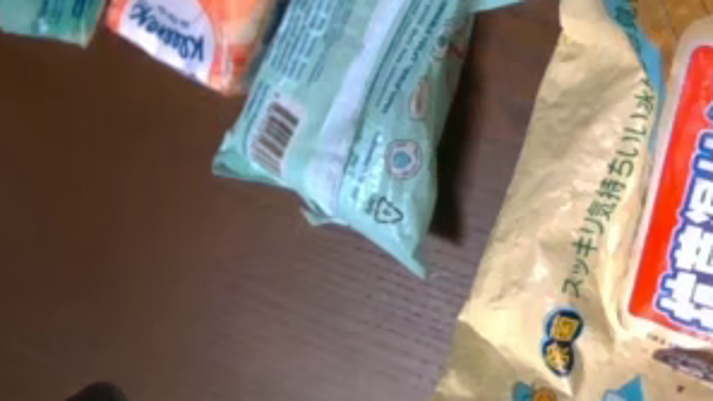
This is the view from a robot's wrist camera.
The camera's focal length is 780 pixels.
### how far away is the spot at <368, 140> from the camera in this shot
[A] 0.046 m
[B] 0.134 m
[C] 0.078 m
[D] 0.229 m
[D] 0.229 m

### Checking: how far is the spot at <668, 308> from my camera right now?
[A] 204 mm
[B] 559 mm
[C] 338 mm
[A] 204 mm

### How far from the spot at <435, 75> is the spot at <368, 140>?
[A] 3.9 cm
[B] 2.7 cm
[B] 2.7 cm

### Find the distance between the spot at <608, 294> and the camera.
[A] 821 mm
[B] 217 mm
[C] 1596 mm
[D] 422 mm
[B] 217 mm

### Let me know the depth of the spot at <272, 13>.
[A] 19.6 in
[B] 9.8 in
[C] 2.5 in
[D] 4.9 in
[B] 9.8 in

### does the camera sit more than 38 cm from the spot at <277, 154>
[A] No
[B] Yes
[A] No

